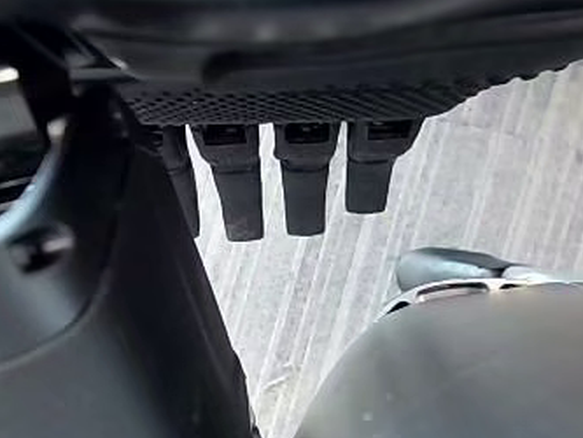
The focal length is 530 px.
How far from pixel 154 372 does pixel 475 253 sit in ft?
1.755

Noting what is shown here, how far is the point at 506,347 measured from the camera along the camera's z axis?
113mm

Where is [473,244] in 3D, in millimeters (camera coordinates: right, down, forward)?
(204, 28, 599)

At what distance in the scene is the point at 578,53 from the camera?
70 mm

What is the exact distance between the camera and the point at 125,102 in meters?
0.070

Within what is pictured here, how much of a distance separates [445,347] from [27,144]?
0.092 metres

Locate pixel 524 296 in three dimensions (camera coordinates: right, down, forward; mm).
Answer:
(62, 20, 143)

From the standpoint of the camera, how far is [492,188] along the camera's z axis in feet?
1.953

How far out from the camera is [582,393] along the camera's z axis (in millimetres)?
100

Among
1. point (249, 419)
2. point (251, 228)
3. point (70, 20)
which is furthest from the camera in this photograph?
point (251, 228)

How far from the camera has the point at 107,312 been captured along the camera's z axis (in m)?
0.056

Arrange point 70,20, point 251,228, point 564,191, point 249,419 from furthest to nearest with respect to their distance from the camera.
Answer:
1. point 564,191
2. point 251,228
3. point 249,419
4. point 70,20

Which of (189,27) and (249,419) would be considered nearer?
(189,27)

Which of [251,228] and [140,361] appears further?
[251,228]

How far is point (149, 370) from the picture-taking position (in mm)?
62

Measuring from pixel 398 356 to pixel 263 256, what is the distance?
20.26 inches

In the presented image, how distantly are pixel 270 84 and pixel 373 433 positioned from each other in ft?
0.198

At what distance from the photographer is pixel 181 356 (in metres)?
0.068

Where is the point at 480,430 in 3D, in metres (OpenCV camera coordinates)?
(0.031, 0.035, 0.092)

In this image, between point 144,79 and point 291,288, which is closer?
point 144,79

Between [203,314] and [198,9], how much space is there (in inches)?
1.65

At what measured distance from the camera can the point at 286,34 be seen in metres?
0.056

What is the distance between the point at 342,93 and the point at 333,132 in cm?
5.6
